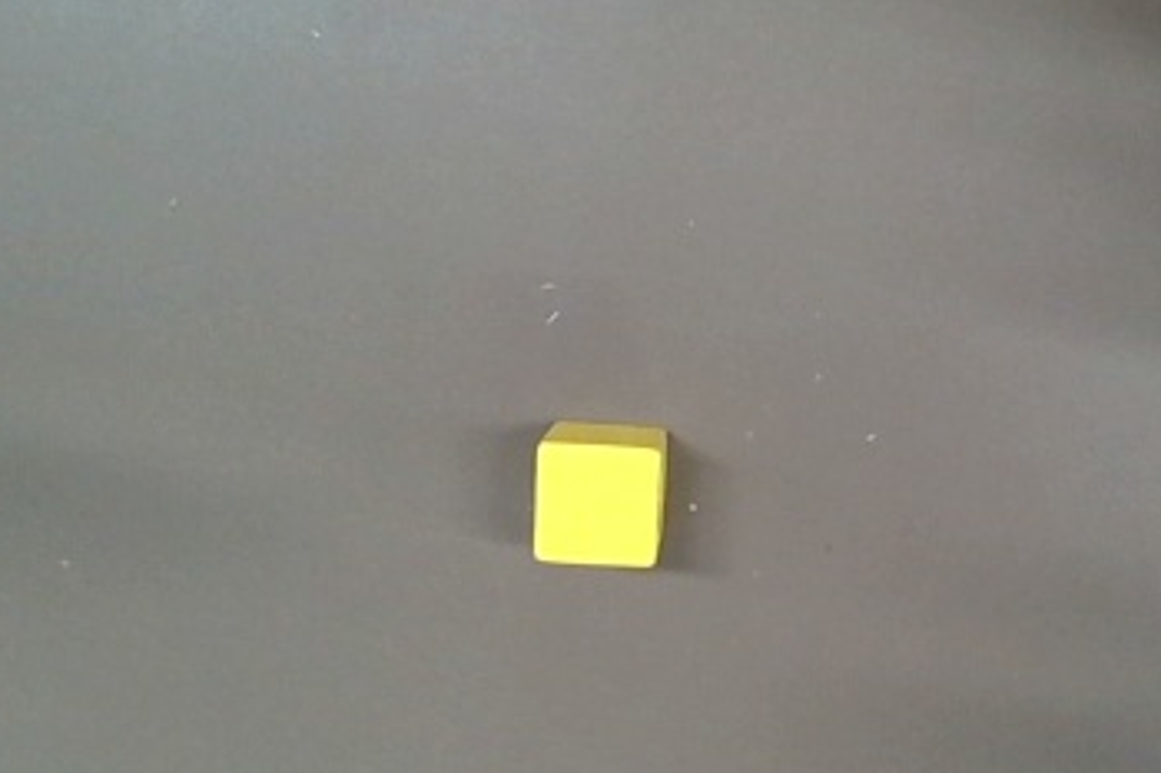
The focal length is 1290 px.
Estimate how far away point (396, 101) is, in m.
0.544
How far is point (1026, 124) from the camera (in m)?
0.544
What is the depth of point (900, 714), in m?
0.578
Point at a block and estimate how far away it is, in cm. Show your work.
Position in the image: (598, 499)
Endpoints: (535, 495), (668, 495)
Size in the image = 668 - 535 = 133 px
Real size ≈ 5.3 cm
Distance = focal length × real size / size in the image = 1290 × 5.3 / 133 = 51.4 cm
